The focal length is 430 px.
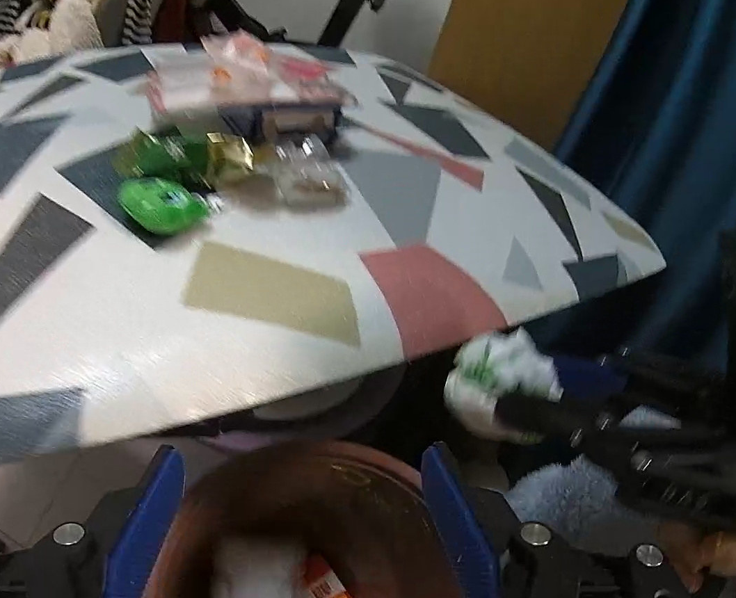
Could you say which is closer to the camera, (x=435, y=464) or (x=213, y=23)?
(x=435, y=464)

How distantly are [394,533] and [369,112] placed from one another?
1.428 ft

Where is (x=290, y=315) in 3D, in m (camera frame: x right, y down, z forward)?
(-0.037, 0.008, 0.202)

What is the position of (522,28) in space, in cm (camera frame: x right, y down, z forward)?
(30.1, -49.6, 63.6)

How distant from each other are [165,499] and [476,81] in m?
0.835

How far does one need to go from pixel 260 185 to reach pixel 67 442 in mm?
201

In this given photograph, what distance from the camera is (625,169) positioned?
0.635 meters

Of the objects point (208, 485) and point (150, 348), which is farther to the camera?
point (208, 485)

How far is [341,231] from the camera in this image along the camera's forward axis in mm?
261

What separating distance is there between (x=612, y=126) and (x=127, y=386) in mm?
832

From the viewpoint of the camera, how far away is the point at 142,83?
0.369 metres

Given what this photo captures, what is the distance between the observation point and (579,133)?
70.0 centimetres

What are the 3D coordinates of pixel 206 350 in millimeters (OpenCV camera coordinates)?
(-69, 22, 174)

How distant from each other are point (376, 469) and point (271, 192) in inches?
8.98

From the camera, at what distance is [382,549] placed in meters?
0.397

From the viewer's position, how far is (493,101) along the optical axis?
2.441 feet

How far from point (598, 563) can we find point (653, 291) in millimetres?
561

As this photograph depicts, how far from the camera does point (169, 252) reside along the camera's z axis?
0.206 m

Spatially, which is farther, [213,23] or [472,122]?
[213,23]

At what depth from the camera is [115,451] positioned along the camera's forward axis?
1.825 feet

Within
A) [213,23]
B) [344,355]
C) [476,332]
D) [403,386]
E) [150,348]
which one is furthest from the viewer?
[213,23]

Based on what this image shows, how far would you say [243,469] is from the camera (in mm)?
288

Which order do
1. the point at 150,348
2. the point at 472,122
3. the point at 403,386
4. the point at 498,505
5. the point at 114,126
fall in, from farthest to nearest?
the point at 403,386, the point at 472,122, the point at 114,126, the point at 150,348, the point at 498,505
